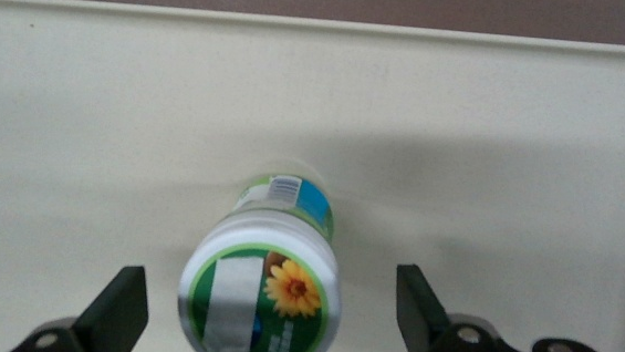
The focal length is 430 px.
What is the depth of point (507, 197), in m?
0.216
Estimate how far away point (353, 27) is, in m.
0.206
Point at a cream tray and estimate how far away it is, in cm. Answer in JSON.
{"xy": [74, 111], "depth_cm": 22.6}
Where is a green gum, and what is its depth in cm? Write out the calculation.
Position in the image: (261, 298)
Edge pixels: (180, 278), (339, 278)
Size in the image = 339 - 180 = 159 px
Physical size ≈ 5.4 cm
Depth = focal length · physical size / size in the image = 430 · 5.4 / 159 = 14.6 cm
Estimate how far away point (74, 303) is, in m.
0.238
